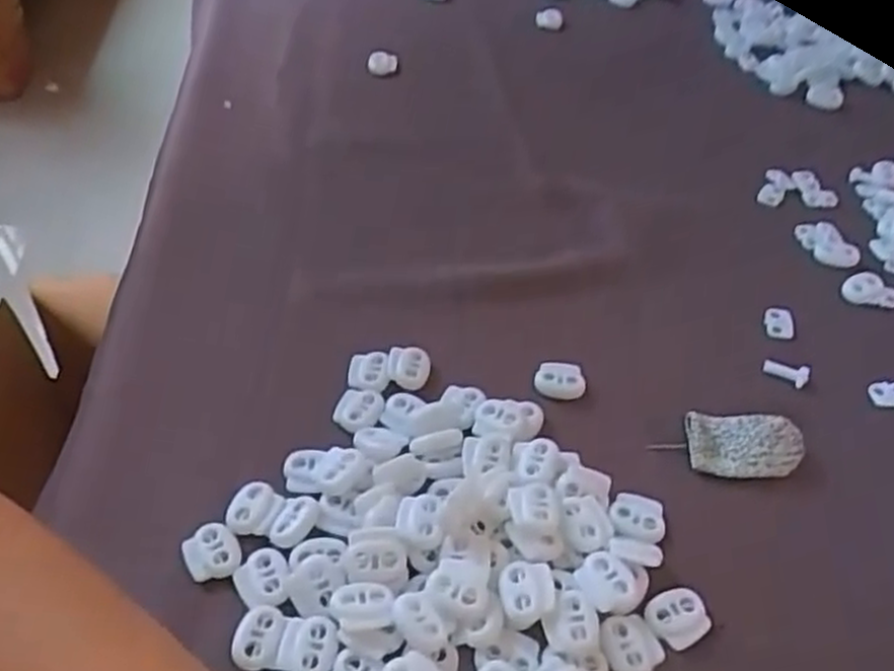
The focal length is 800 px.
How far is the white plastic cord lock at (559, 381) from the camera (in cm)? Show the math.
Edges: (533, 382), (586, 382)
Real size: about 2.4 cm
Size in pixels = 586 - 533 = 53 px
Distance from the camera = focal length * real size / size in pixels = 800 * 2.4 / 53 = 36.2 cm
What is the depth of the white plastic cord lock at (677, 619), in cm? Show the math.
Edges: (660, 593), (693, 645)
Real size: about 2.2 cm
Size in pixels = sqrt((693 - 660)^2 + (645 - 593)^2) = 62 px
Distance from the camera = focal length * real size / size in pixels = 800 * 2.2 / 62 = 28.4 cm
